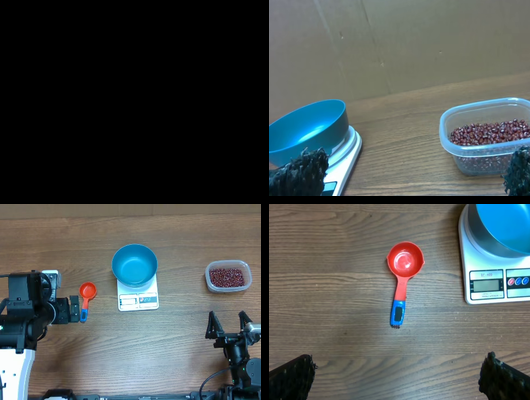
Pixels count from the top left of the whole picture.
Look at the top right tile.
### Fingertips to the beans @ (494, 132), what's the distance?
258 millimeters

